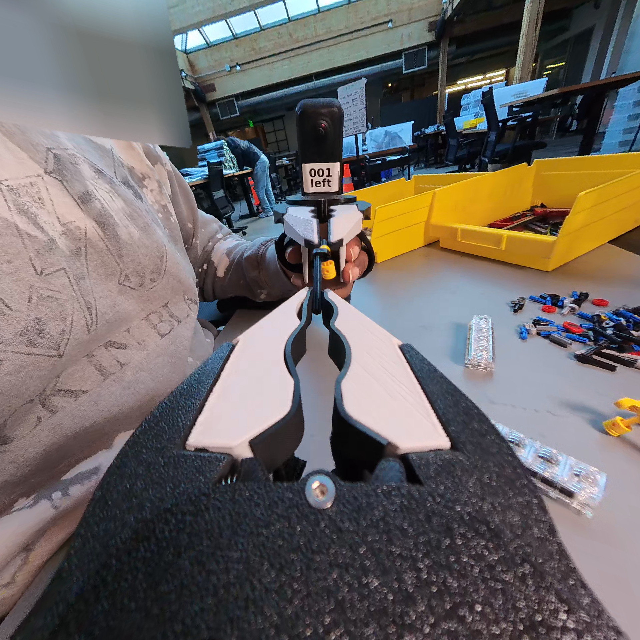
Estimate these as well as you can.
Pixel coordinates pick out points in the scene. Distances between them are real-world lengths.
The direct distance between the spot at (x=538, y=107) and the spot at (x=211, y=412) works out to 421 cm.
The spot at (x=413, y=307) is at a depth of 36 cm.
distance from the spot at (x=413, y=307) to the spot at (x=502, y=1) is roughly 805 cm
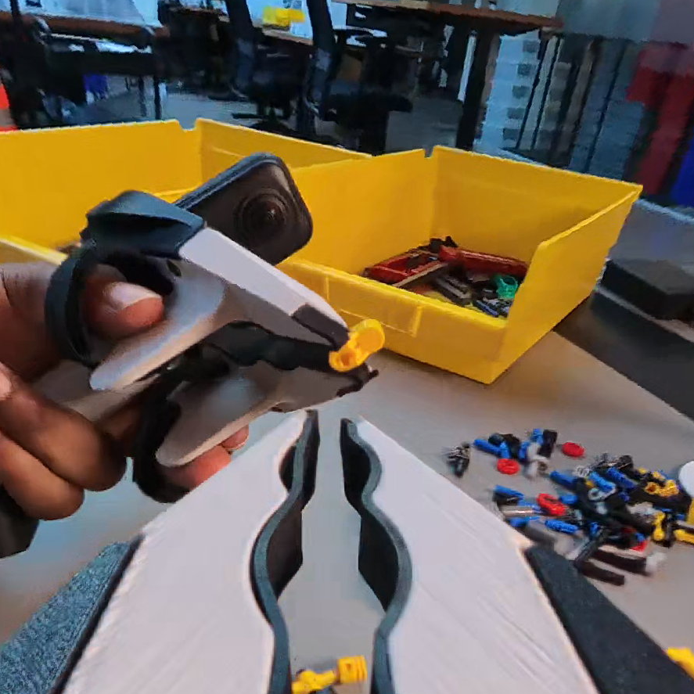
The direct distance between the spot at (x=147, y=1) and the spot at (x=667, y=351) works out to 273 cm.
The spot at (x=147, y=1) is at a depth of 275 cm.
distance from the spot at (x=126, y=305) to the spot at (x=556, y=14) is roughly 616 cm
